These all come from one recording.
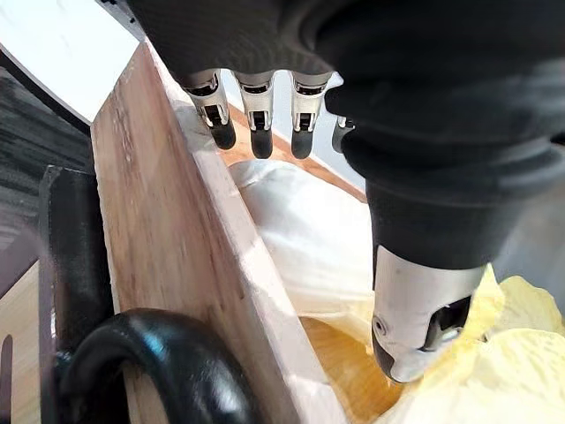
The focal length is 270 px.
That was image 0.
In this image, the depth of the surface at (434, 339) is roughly 0.086 meters.
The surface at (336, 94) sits 0.060 meters from the camera.
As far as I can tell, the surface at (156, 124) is 0.153 meters from the camera.
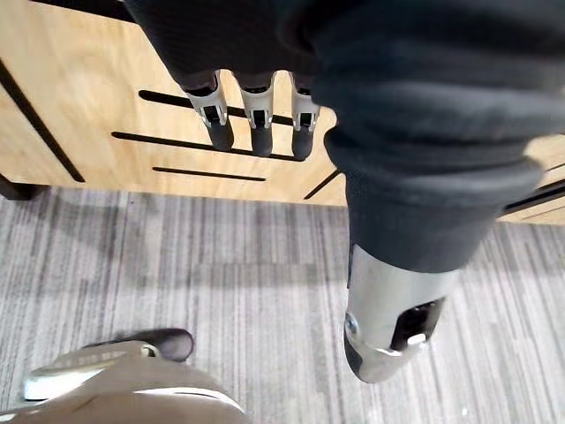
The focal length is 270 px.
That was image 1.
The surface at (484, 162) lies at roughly 0.055 meters from the camera.
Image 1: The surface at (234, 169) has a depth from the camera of 0.481 meters.
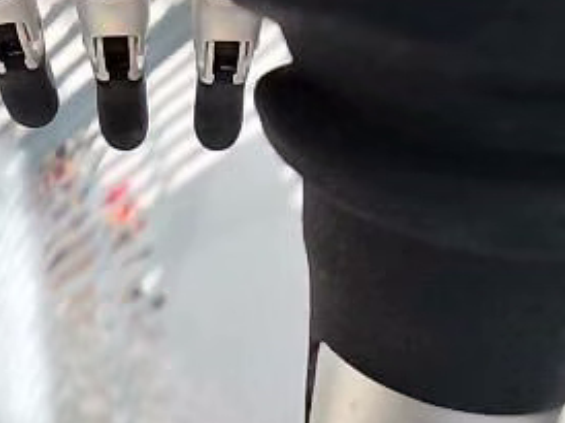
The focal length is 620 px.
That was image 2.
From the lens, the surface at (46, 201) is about 0.365 meters away.
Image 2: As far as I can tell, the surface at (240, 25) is 0.160 meters from the camera.
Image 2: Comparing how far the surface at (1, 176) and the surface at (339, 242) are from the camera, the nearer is the surface at (339, 242).
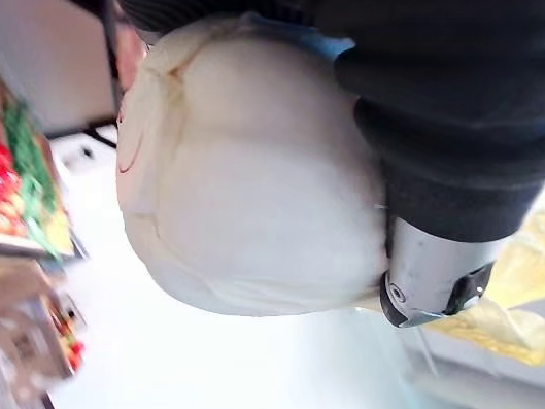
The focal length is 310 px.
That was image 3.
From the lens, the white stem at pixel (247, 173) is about 0.086 meters away.
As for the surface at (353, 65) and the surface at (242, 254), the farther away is the surface at (242, 254).
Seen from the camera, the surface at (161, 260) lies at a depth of 0.103 meters.
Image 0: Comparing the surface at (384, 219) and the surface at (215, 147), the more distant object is the surface at (215, 147).
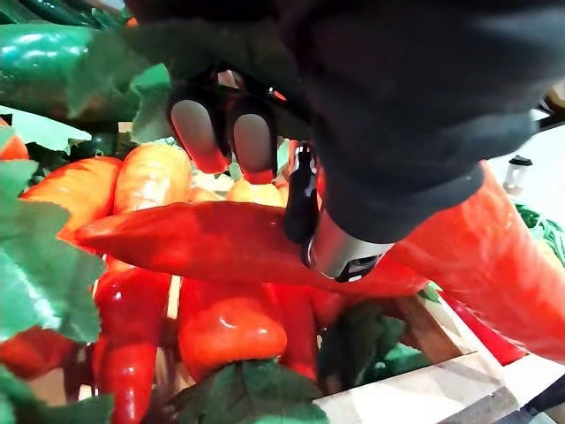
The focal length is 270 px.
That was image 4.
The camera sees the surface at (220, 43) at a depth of 0.072 meters.
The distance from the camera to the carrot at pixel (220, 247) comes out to 0.111 meters.
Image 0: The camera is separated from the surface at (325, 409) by 0.075 meters.
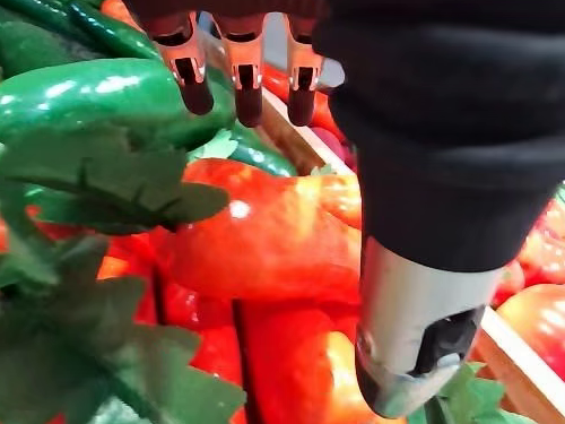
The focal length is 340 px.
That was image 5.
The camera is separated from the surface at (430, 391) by 0.078 meters.
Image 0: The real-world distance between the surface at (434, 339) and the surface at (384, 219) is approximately 0.047 meters.
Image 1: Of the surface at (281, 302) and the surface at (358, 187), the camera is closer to the surface at (358, 187).
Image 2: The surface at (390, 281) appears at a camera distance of 0.078 meters.
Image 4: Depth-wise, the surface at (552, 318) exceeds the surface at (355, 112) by 0.057 meters.
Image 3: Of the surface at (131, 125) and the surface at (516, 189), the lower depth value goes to the surface at (516, 189).
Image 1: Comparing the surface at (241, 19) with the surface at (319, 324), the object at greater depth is the surface at (319, 324).
